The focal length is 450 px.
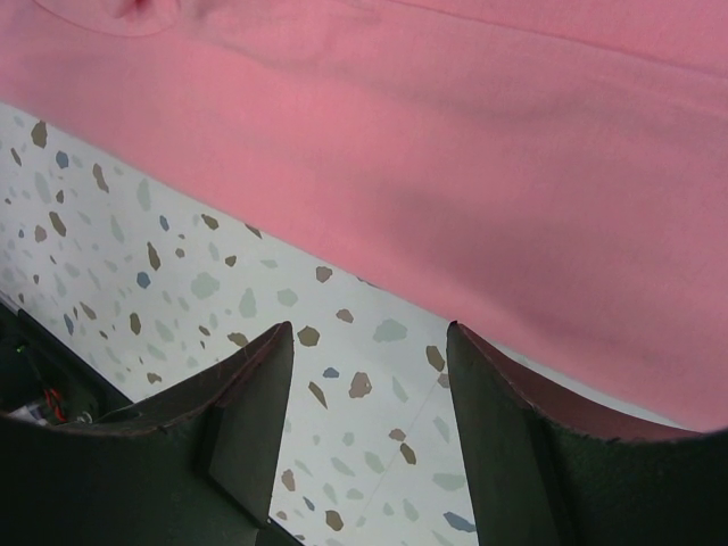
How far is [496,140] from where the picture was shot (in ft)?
0.546

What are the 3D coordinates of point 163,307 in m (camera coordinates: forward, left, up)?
(0.310, 0.146, -0.019)

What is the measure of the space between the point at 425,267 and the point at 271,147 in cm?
9.5

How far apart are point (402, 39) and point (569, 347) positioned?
0.453ft

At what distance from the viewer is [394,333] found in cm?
22.1

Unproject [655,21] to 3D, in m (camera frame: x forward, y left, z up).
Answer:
(0.133, -0.085, 0.078)

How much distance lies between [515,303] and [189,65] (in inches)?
7.64

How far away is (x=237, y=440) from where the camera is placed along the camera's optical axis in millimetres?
88

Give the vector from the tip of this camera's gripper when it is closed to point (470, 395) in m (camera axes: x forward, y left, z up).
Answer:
(-0.035, -0.026, -0.012)

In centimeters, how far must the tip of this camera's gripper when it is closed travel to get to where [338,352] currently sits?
9.8

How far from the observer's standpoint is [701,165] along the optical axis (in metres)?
0.139

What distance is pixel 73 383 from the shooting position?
0.403 meters

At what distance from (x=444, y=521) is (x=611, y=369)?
0.137 meters

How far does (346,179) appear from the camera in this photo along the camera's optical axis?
0.203 m

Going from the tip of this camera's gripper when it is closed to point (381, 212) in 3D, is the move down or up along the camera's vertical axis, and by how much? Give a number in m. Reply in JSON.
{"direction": "up", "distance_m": 0.048}

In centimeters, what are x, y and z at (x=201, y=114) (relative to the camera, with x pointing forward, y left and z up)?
(22.9, 8.8, 8.5)

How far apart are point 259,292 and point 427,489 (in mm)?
145

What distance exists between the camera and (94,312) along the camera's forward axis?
0.359m

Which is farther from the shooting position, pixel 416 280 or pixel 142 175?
pixel 142 175

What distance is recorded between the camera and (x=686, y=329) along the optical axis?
15.8 centimetres

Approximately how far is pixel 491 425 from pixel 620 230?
100mm

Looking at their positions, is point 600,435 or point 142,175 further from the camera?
point 142,175

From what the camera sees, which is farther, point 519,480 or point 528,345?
point 528,345

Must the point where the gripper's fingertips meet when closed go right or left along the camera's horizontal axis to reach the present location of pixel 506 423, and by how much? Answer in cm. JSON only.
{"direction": "right", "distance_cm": 2.7}

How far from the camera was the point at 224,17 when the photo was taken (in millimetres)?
203

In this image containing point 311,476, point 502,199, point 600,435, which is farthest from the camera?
point 311,476

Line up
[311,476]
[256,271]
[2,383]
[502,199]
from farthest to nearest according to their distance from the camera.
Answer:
[2,383] > [311,476] > [256,271] > [502,199]
